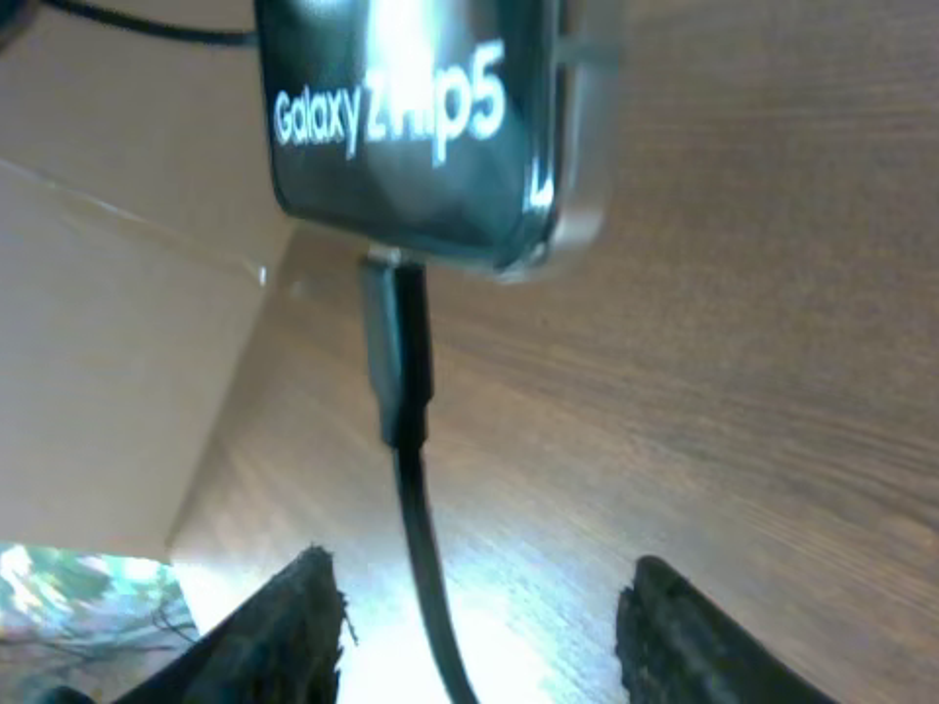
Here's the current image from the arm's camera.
How far would the fingers have to move in a straight line to touch the phone located at (439, 98)?

6.9 cm

